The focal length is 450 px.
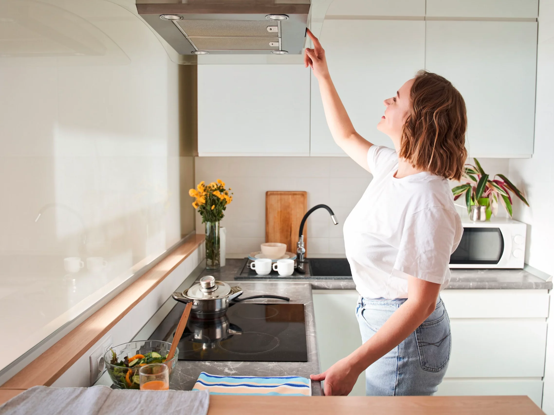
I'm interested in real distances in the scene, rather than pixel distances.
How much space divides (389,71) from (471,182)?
834mm

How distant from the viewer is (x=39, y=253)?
102 cm

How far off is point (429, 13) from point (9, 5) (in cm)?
197

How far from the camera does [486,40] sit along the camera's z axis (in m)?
2.28

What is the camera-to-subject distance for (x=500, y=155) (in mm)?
2329

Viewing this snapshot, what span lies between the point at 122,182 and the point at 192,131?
1.19m

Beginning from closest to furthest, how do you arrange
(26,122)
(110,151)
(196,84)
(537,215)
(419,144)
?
1. (26,122)
2. (419,144)
3. (110,151)
4. (537,215)
5. (196,84)

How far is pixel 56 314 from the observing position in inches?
43.5

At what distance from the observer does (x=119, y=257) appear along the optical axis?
1.52m

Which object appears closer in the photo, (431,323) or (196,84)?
(431,323)

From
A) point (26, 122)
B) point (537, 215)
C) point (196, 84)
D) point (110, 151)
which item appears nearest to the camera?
point (26, 122)

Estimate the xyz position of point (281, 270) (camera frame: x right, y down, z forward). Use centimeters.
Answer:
(2, 32, 229)

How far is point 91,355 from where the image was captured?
3.68 feet

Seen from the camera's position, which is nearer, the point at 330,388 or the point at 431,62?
the point at 330,388

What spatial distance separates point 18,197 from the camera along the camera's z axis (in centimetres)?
94

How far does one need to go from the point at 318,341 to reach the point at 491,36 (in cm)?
178

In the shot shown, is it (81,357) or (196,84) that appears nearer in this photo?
(81,357)

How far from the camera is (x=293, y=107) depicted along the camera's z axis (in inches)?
92.1

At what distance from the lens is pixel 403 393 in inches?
52.2

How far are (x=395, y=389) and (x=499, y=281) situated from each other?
1.14m

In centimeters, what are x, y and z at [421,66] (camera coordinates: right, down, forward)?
(74, -72, 230)

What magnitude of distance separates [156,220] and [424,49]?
5.18 feet

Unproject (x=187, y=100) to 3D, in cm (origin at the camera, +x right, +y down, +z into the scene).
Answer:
(-51, -61, 257)
